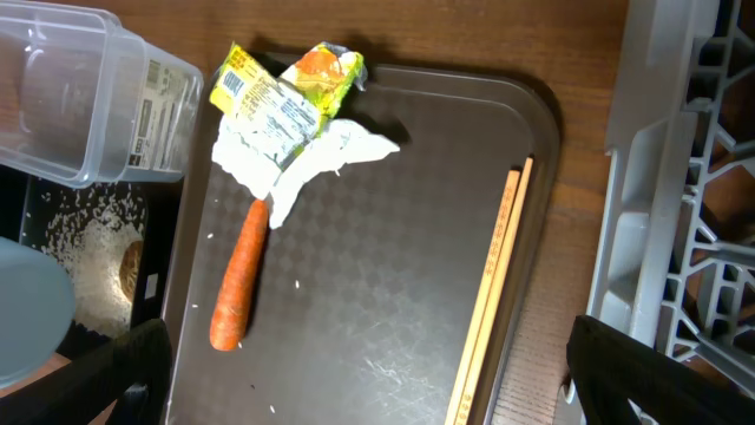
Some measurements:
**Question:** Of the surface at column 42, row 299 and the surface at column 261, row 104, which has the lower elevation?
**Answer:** the surface at column 261, row 104

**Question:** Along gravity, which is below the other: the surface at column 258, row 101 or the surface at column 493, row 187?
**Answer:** the surface at column 493, row 187

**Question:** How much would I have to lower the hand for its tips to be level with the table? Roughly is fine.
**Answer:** 19 cm

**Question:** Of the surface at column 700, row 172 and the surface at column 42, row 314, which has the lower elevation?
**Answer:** the surface at column 700, row 172

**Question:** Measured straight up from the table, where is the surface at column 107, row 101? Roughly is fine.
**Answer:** 9 cm

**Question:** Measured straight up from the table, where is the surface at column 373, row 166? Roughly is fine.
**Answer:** 0 cm

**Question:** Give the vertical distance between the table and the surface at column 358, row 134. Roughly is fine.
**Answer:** 2 cm

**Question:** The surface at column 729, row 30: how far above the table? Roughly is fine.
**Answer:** 2 cm

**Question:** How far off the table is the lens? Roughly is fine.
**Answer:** 28 cm

